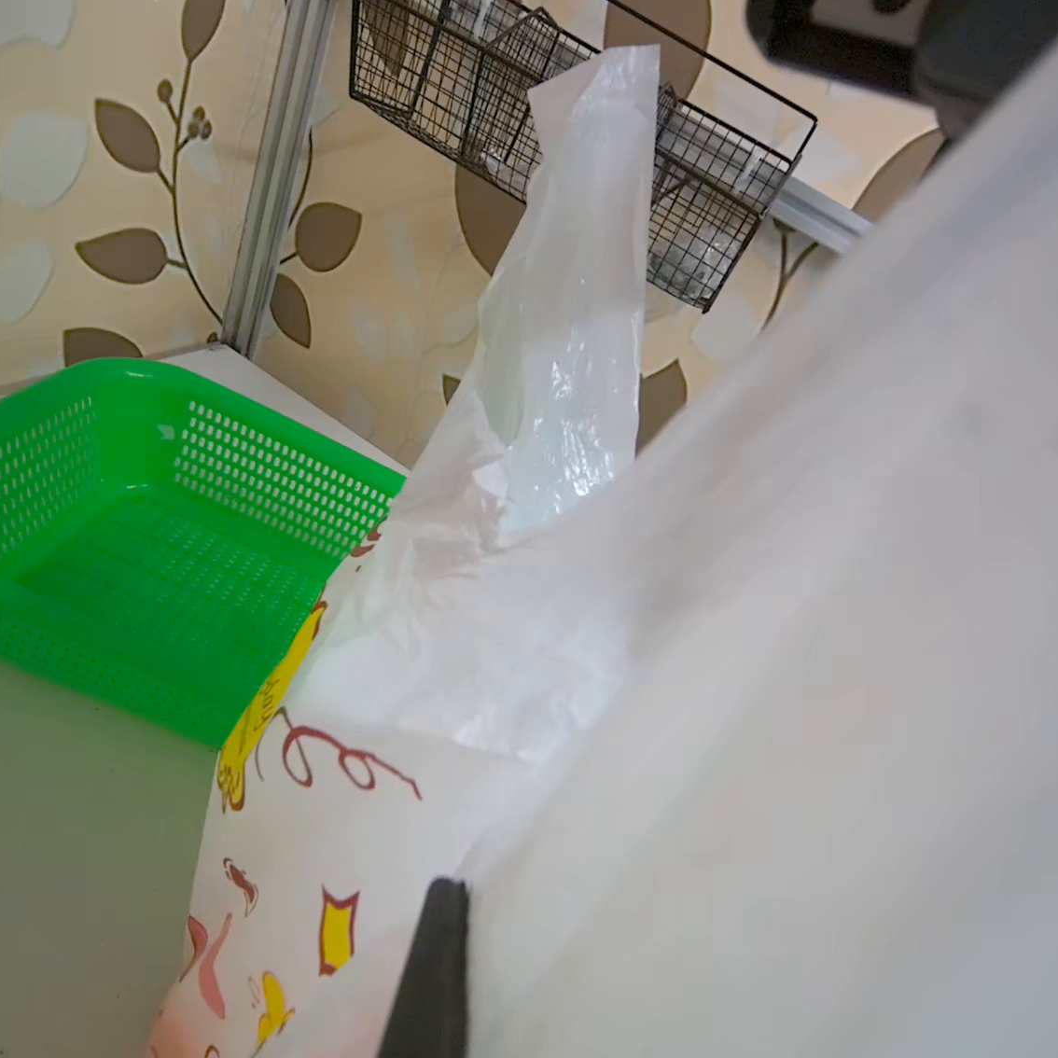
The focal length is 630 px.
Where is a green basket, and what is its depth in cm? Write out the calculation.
Location: (134, 521)
Endpoints: (42, 674), (191, 372)
Size in the image = √((191 - 42)² + (674 - 372)²) = 337 px
Actual size ≈ 24.5 cm
Depth = focal length · actual size / size in the image = 630 · 24.5 / 337 = 45.8 cm
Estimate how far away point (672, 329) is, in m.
0.656
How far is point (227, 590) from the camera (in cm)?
48.3
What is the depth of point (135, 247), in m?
0.622
